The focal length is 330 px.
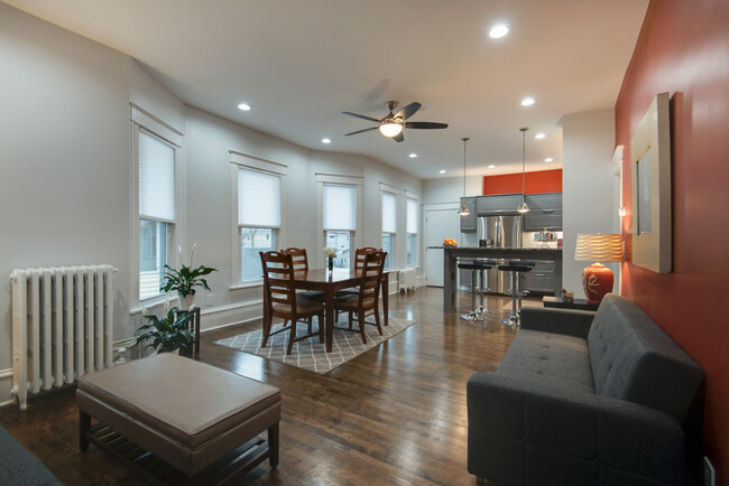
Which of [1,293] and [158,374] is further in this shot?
[1,293]

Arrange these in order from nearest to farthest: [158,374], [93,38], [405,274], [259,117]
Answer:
[158,374], [93,38], [259,117], [405,274]

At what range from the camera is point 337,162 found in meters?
6.09

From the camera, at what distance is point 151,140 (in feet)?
11.1

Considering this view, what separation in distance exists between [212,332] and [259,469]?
9.36 feet

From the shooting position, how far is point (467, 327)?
14.5ft

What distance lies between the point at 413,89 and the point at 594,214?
269 centimetres

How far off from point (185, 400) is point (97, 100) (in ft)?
8.76

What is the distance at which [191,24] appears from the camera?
2.50 m

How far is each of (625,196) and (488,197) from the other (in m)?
4.81

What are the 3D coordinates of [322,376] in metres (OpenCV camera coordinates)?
(-0.36, 1.13, 2.78)

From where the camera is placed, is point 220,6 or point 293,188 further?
point 293,188

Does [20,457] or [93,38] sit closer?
[20,457]

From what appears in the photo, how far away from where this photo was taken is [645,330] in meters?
1.47

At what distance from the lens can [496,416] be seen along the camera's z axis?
1371 millimetres

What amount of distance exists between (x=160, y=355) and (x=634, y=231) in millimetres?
3161

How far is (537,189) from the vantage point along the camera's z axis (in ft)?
24.5

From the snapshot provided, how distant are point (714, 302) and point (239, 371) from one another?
120 inches

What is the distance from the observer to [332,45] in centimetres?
274

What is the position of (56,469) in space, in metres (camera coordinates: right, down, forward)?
(-1.52, 1.12, 1.62)

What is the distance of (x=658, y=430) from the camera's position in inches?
42.8

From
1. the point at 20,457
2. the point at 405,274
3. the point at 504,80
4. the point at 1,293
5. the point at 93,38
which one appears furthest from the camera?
the point at 405,274

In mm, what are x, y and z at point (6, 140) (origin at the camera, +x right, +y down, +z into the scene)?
(-2443, -700, 2240)
